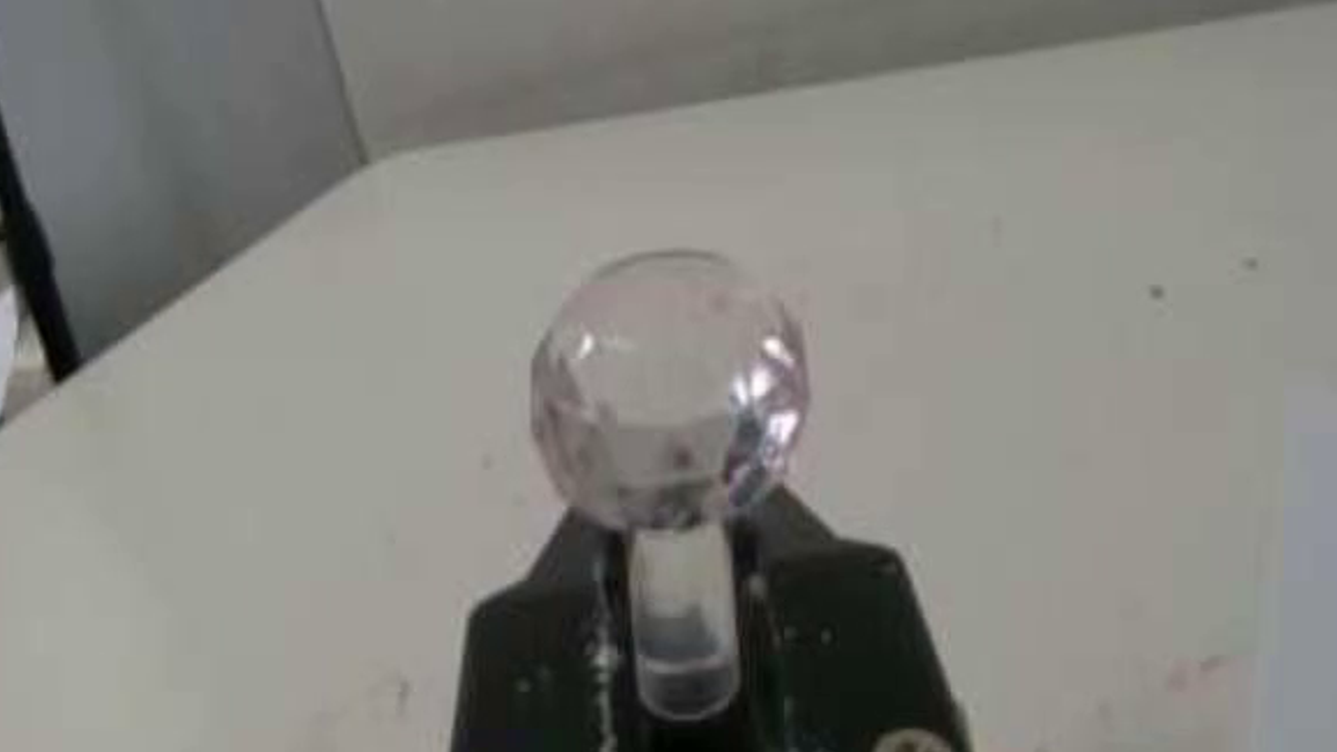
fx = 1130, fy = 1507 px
- How wide is the round faceted knob at (667,369) where the fingers would close on it? Roughly is fine.
- approx. 3 centimetres
